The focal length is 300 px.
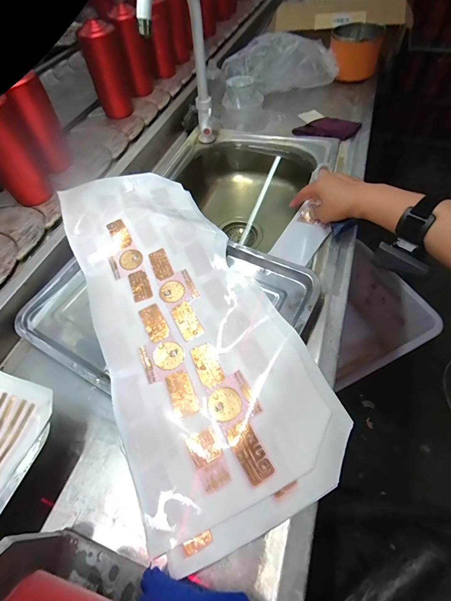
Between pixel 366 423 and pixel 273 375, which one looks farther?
pixel 366 423

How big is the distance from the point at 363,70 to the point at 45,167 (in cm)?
86.1

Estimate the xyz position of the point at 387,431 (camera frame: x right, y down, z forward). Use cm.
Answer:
(53.6, 43.4, 100.6)

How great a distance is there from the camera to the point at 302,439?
13.46 inches

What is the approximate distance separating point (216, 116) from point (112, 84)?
263 mm

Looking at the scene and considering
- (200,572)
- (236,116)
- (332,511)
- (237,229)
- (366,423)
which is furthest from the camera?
(366,423)

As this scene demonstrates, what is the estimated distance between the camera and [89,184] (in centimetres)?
59.9

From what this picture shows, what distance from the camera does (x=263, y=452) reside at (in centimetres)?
32.9

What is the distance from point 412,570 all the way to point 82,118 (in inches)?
40.89

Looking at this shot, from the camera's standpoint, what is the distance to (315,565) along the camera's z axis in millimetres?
358

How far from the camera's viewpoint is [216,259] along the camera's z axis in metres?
0.495

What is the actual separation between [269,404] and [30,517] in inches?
10.96

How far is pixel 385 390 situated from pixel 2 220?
1422 millimetres

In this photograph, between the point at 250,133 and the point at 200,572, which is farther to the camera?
the point at 250,133

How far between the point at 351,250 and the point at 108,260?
0.410 metres

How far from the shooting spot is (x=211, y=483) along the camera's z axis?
0.321 meters

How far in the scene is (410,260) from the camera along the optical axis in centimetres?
39.9

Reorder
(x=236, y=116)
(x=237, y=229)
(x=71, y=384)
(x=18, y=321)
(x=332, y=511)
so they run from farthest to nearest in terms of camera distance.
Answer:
(x=236, y=116)
(x=237, y=229)
(x=18, y=321)
(x=71, y=384)
(x=332, y=511)

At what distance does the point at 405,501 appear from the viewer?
0.851 m

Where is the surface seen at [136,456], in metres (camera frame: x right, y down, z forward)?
(-0.102, 0.180, 0.351)

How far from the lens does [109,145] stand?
705 millimetres

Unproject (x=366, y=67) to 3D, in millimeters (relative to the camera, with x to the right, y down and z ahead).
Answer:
(390, -643, 841)

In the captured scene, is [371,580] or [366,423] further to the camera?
[366,423]
